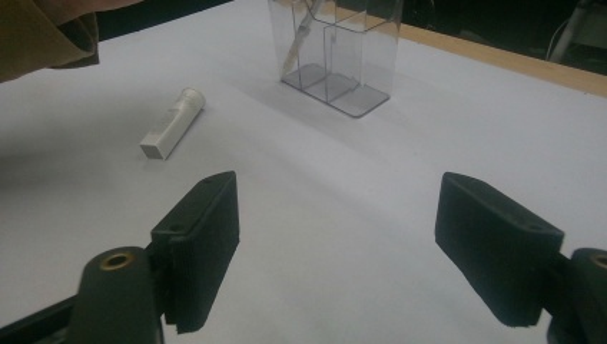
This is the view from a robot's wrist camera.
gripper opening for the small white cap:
1 in
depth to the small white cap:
12 in
